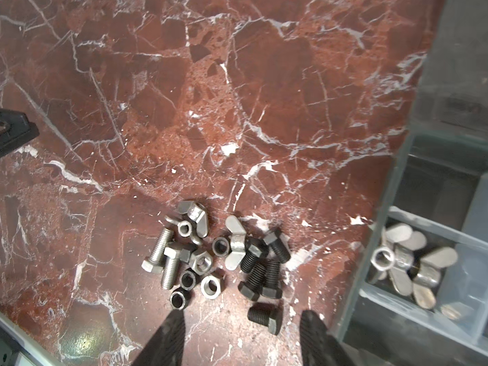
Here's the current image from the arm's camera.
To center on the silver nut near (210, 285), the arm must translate left.
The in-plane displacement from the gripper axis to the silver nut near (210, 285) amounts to 37 millimetres to the left and 127 millimetres down.
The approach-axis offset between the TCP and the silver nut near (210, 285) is 130 millimetres.
